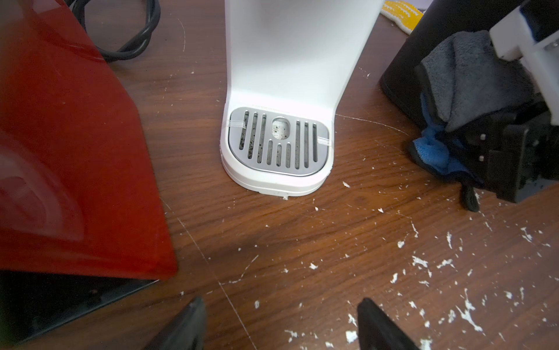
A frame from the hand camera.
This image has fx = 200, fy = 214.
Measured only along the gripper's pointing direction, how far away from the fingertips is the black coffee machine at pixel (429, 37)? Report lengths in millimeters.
224 millimeters
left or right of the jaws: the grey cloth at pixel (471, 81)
right
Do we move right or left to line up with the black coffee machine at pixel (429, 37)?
right
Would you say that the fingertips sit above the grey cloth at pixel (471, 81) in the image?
no
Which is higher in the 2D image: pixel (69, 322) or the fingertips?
the fingertips
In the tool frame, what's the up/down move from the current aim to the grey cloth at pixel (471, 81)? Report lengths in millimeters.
85 millimeters up
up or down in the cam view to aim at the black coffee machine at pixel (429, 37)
up
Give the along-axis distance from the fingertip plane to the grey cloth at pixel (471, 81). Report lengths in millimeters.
148 millimeters
